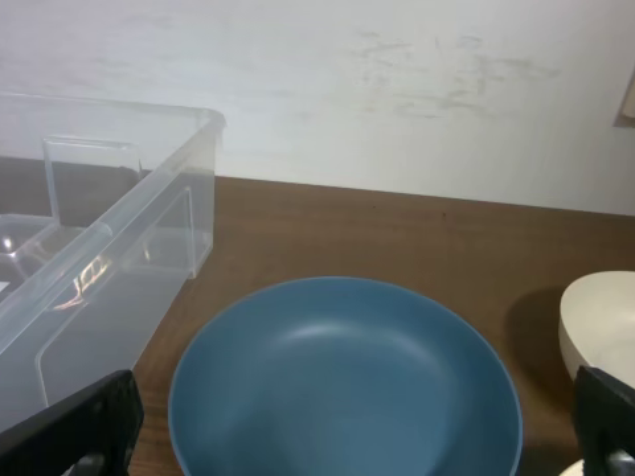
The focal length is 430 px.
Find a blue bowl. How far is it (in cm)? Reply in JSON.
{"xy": [340, 381], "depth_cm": 31.6}
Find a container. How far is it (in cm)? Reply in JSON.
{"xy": [69, 179], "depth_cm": 44.1}
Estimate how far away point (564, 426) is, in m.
0.297
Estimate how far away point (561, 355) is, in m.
0.360
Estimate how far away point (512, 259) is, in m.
0.490
